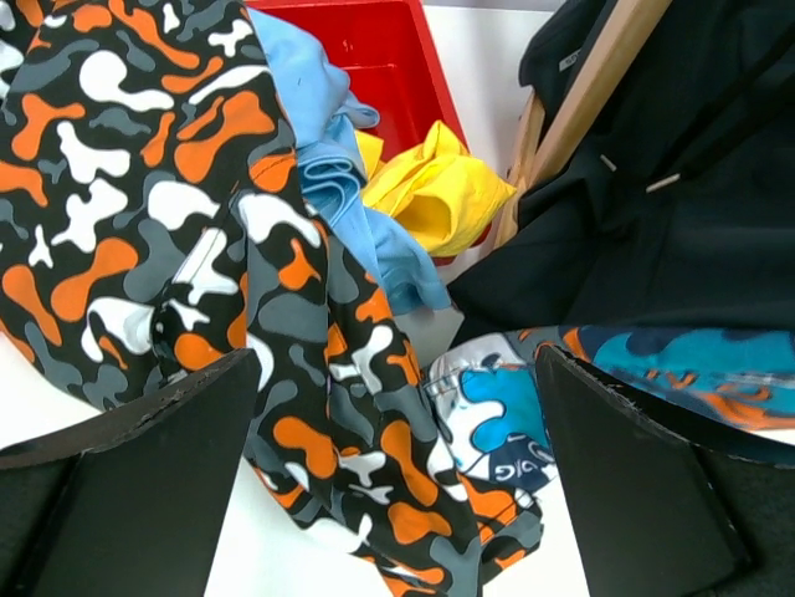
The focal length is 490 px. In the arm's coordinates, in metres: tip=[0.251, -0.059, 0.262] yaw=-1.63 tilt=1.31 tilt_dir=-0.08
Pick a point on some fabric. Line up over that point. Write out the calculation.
Fabric: pixel (349, 435)
Going straight down, the gripper lands at: (373, 437)
Offset right in the image: about -0.015 m
Offset up in the image: about 0.001 m
Image right, in the arm's axes = (cos(yaw), sin(yaw)) = (cos(-1.63), sin(-1.63)) = (-0.059, -0.998)
Image up, in the arm's axes = (-sin(yaw), cos(yaw)) = (0.998, -0.059)
Move = offset right * image right + offset up * image up = -0.015 * (-0.059, -0.998) + 0.001 * (0.998, -0.059) = (0.002, 0.015) m
Goal = tip + move = (0.251, -0.059) + (0.002, 0.015) = (0.253, -0.044) m
Distance to move = sqrt(0.002^2 + 0.015^2) = 0.015 m
Lined up to begin with (within 0.02 m)? 0.015 < 0.02, so yes
